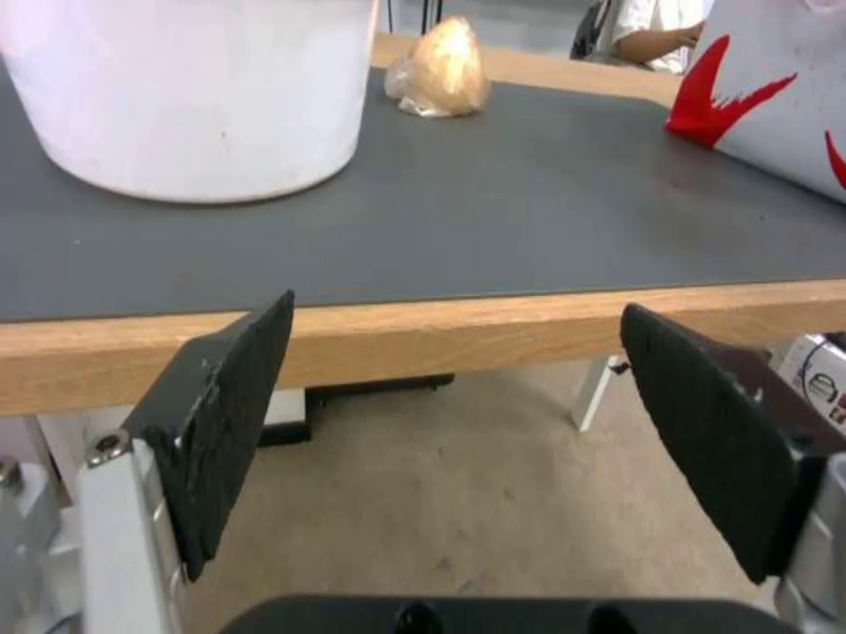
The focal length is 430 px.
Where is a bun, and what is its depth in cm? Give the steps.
Pixel: (445, 66)
Edges: (384, 87), (482, 59)
Span in the image = sqrt((482 - 384)^2 + (87 - 59)^2) = 102 px
True span ≈ 9.4 cm
Depth = focal length * true span / span in the image = 430 * 9.4 / 102 = 39.6 cm
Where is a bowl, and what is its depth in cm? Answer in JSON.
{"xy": [194, 98], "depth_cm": 19.5}
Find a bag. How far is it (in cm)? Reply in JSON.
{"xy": [775, 98], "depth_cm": 41.0}
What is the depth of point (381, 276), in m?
0.210
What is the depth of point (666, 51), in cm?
178.3
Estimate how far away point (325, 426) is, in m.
1.170
